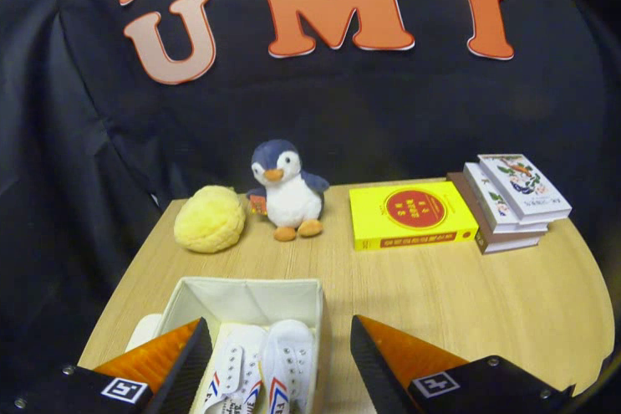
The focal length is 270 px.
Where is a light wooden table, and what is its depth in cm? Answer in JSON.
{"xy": [486, 303], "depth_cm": 35.0}
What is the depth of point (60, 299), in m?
0.688
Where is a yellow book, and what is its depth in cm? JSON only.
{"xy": [413, 214], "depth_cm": 52.6}
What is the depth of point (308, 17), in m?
0.497
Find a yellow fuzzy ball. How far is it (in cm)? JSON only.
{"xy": [210, 218], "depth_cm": 54.8}
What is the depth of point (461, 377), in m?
0.061
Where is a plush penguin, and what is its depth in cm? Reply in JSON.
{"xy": [287, 189], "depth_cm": 55.2}
